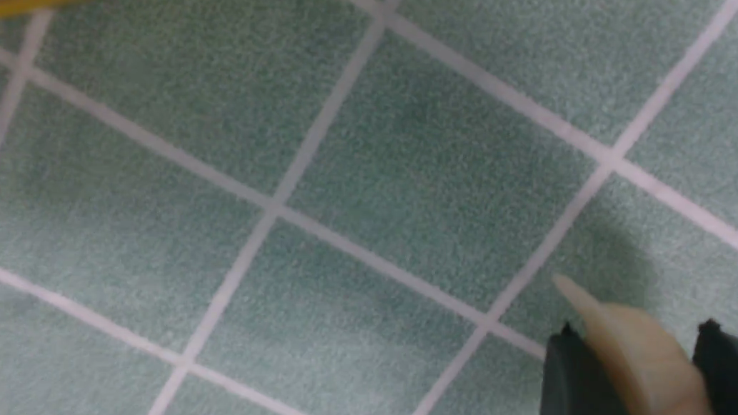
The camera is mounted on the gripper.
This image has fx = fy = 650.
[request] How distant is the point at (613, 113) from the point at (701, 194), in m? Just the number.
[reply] 0.024
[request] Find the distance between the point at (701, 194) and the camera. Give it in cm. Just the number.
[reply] 12.3
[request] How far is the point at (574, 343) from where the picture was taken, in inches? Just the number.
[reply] 4.1
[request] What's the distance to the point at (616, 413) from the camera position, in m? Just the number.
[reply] 0.085
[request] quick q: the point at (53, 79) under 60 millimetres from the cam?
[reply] No.
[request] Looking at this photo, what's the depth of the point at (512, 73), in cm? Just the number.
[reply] 11.7
